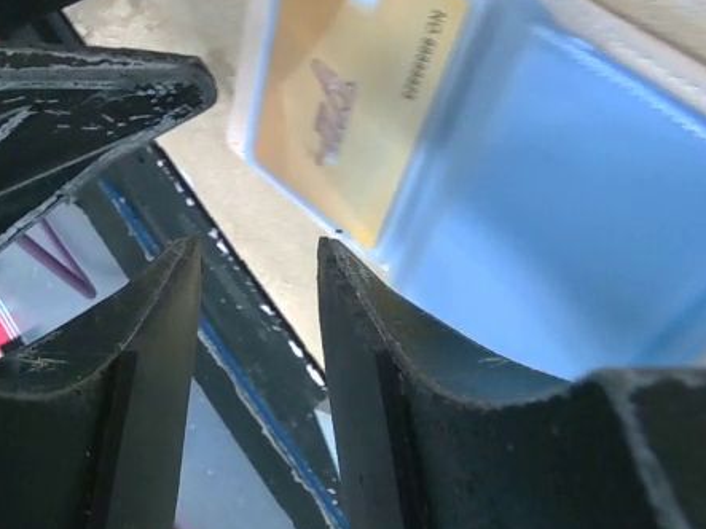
How far is the thin tan card near (x=367, y=29) laterally from where the fingertips are? [centimetres] Just the number. Count left as positive.
=> -3.0
What is the remaining forward travel for the fingers to reach the thin tan card near (x=367, y=29)? [centimetres] Just the number.
=> 5.6
